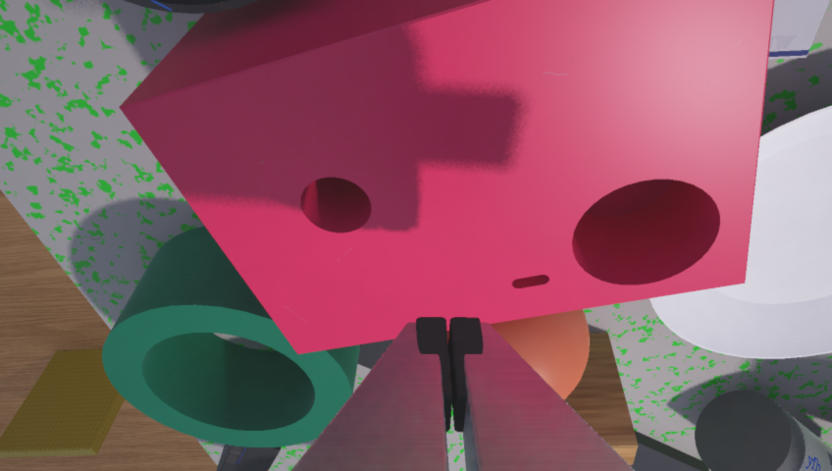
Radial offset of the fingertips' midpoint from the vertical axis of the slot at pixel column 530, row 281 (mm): 28
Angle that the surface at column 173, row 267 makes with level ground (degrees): 90
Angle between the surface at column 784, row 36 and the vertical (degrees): 90
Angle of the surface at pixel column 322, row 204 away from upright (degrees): 0
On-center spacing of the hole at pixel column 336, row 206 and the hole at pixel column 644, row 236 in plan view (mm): 84
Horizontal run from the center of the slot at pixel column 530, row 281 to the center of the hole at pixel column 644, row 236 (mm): 34
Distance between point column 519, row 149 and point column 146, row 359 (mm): 197
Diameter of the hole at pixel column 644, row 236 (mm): 38
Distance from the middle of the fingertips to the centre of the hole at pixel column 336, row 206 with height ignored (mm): 33
